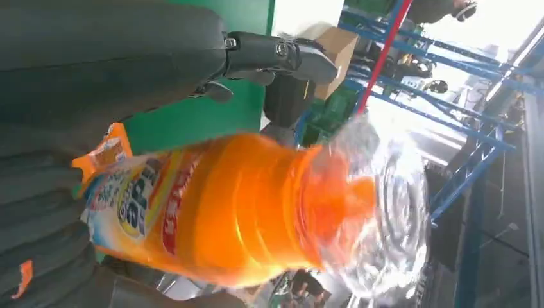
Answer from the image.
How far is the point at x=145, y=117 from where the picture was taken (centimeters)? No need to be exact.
52 cm.

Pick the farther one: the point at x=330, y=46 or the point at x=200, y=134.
The point at x=330, y=46.

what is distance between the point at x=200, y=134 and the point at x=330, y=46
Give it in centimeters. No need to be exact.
63 cm.

